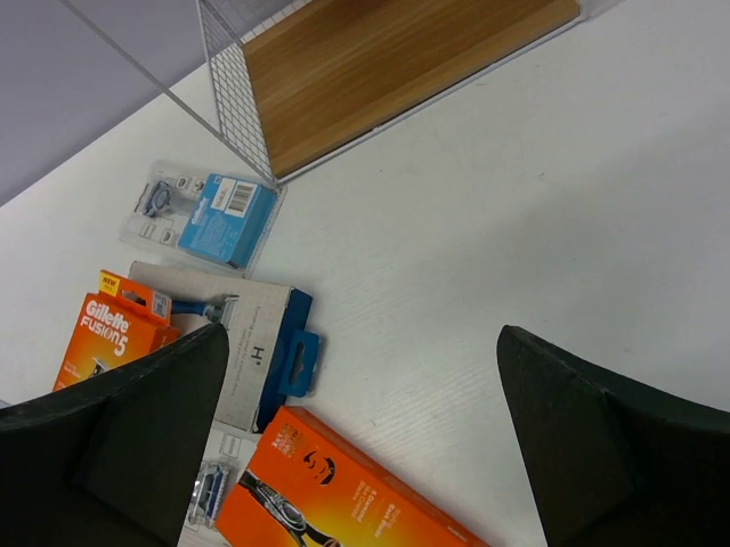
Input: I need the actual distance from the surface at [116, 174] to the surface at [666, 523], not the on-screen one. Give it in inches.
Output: 23.7
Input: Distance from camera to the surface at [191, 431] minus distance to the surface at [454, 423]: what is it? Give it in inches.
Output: -7.2
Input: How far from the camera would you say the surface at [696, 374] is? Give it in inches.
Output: 10.2
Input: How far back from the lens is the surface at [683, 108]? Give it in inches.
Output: 12.1
